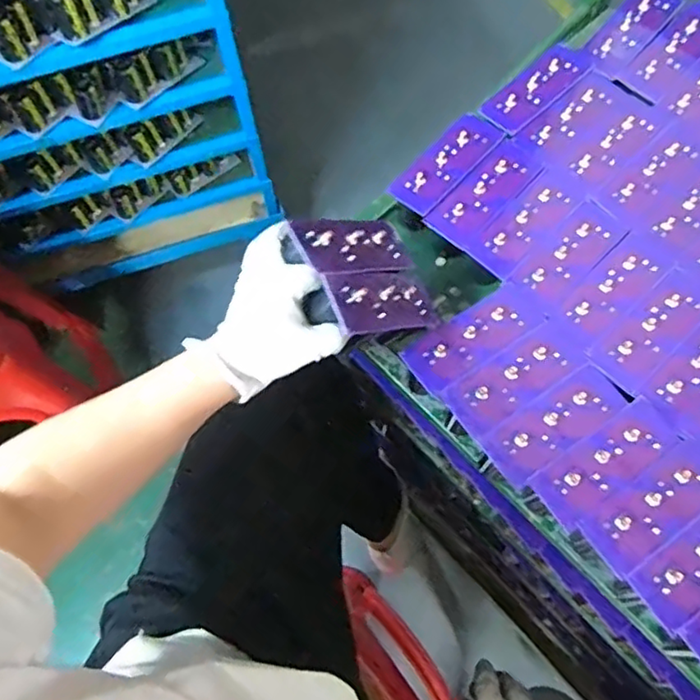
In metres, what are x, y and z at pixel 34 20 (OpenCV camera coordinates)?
(-0.408, -0.428, 0.813)

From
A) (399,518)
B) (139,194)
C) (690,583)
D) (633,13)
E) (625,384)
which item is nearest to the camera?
(690,583)

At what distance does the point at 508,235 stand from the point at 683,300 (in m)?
0.178

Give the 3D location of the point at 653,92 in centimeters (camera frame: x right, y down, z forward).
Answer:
(33.7, -28.6, 69.6)

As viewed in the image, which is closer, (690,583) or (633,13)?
(690,583)

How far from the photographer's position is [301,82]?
1.493 m

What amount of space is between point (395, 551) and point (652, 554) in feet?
1.526

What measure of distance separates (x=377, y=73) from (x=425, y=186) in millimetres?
1002

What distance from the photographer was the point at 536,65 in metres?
0.715

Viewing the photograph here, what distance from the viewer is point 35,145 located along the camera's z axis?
0.941m

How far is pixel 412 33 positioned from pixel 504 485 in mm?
1448

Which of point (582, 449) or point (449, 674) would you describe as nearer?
point (582, 449)

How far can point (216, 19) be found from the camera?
84.9 centimetres

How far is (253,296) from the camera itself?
20.12 inches

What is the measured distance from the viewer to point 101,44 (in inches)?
32.63

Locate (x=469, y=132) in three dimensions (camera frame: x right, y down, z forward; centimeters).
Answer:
(13.1, -23.8, 68.6)

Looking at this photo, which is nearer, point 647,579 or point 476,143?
point 647,579

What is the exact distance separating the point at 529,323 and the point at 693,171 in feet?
0.843

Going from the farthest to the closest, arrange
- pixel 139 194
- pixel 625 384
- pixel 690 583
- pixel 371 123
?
1. pixel 371 123
2. pixel 139 194
3. pixel 625 384
4. pixel 690 583

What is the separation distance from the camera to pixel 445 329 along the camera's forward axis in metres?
0.599

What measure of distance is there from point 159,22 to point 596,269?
2.144ft

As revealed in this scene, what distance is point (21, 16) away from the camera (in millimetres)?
783

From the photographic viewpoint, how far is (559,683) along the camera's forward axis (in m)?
0.974
